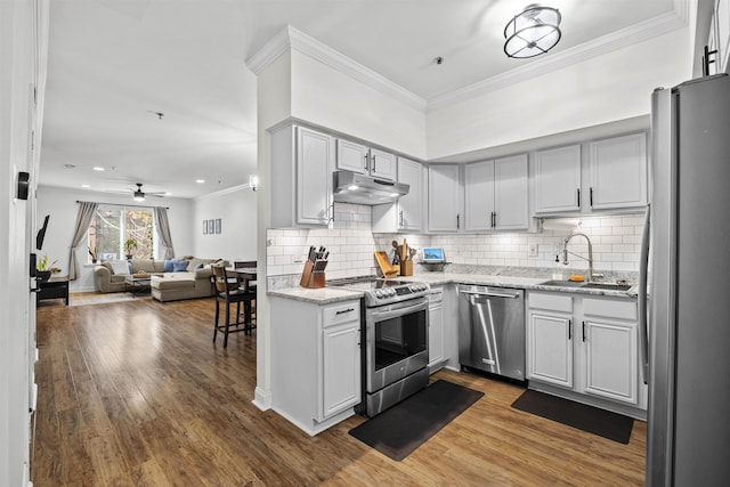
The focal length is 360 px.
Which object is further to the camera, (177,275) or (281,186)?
(177,275)

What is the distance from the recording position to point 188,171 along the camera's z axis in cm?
726

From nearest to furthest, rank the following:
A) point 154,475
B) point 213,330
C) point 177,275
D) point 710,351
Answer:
point 710,351 → point 154,475 → point 213,330 → point 177,275

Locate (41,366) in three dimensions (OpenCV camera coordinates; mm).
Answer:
(-3392, 1292, 3756)

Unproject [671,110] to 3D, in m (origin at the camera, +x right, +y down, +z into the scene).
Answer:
(0.91, -0.40, 1.06)

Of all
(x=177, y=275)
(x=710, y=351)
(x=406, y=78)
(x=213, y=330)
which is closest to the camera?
(x=710, y=351)

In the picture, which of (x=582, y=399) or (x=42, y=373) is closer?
(x=582, y=399)

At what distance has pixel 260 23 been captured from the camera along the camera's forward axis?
8.23ft

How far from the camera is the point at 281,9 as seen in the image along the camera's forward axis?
2379 mm

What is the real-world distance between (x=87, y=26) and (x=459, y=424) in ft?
12.5

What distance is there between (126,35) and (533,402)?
4174 mm

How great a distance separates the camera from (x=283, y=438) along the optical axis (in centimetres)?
240

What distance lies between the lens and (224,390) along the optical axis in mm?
3178

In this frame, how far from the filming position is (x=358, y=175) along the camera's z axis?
2969 millimetres

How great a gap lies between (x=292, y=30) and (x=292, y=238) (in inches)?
62.2

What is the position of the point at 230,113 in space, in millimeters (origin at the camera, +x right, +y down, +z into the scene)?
(-1526, -1481, 4078)

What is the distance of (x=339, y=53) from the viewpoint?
2.89 metres

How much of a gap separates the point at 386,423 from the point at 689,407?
1.95 m

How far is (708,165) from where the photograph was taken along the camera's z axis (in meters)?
0.99

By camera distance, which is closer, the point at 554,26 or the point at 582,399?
the point at 554,26

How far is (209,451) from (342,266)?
1.84 m

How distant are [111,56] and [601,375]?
15.0ft

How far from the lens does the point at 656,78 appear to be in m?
2.59
